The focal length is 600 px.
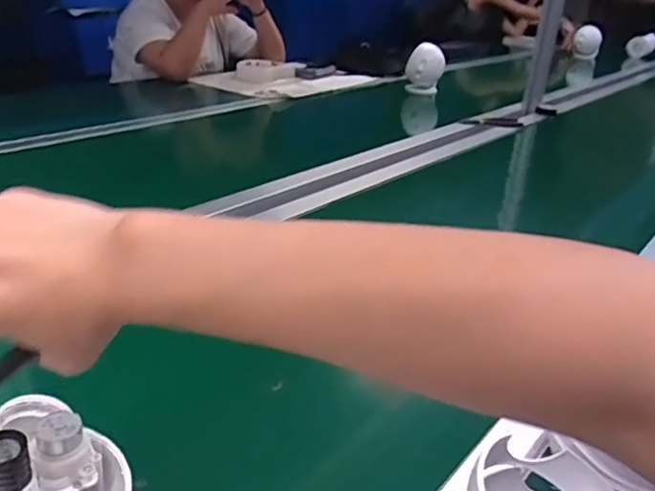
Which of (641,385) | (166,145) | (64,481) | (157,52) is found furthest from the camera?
(166,145)

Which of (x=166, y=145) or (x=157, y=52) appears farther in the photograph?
(x=166, y=145)

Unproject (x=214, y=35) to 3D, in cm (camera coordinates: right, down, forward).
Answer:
(-36.3, -67.6, 191.9)

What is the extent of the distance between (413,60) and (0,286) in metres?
1.68

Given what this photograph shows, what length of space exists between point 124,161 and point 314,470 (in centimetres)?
186.6

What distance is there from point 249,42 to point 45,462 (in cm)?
180.8

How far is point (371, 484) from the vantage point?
0.46 meters

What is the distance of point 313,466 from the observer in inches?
18.55

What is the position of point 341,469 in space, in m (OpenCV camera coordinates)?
(0.011, 0.174, 0.463)

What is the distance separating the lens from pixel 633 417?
176 mm

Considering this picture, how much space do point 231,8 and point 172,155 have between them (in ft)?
1.68

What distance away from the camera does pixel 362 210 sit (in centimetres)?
184.6

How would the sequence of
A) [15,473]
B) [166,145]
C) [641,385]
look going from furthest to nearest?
[166,145] > [15,473] > [641,385]

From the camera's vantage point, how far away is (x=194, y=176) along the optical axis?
6.363 feet

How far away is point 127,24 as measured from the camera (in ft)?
5.79

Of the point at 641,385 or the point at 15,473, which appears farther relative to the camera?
the point at 15,473

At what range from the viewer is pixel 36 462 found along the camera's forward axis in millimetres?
327

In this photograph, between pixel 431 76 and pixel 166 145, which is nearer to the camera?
pixel 431 76

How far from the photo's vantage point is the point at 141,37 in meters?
1.75

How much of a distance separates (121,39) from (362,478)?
1.69m

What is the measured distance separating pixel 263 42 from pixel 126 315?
6.021 feet

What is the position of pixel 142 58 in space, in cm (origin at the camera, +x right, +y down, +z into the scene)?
(-52.6, -53.0, 169.8)

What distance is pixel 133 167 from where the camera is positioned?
2112mm
